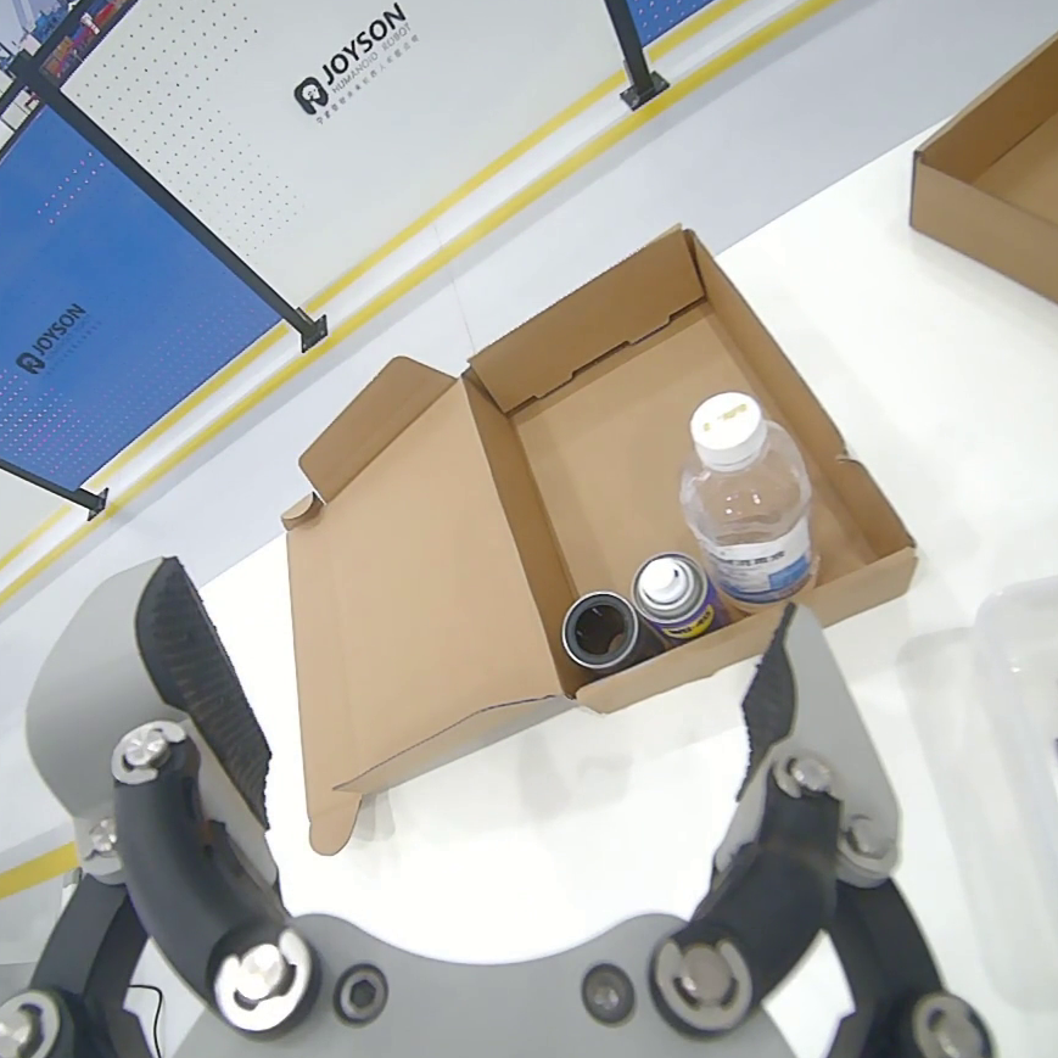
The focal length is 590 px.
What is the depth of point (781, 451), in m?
0.270
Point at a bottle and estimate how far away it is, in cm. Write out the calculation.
Position in the image: (748, 507)
Opposite edges: (685, 522), (808, 475)
Apparent span = √((808 − 685)² + (522 − 475)²) = 132 px
Real span ≈ 6.1 cm
Distance = focal length × real span ÷ apparent span = 590 × 6.1 ÷ 132 = 27.3 cm
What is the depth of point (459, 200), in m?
2.164
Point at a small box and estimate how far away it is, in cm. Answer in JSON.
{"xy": [621, 424], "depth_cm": 49.7}
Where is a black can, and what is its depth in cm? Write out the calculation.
Position in the image: (597, 634)
Opposite edges: (587, 595), (625, 668)
Apparent span = √((625 − 587)² + (668 − 595)²) = 82 px
Real span ≈ 5.2 cm
Distance = focal length × real span ÷ apparent span = 590 × 5.2 ÷ 82 = 37.4 cm
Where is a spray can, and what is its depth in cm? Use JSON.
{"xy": [675, 594], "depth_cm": 32.2}
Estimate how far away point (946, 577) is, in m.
0.350
